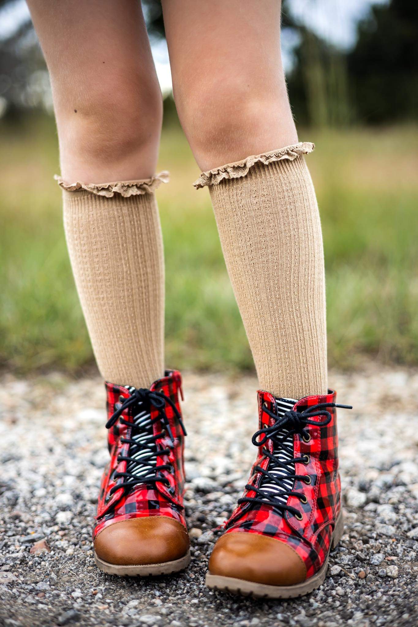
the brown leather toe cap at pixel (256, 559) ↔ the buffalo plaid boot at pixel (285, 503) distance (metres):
0.064
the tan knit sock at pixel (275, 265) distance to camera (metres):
0.736
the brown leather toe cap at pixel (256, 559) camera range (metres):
0.689
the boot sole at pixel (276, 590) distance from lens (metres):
0.691
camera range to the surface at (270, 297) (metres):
0.743
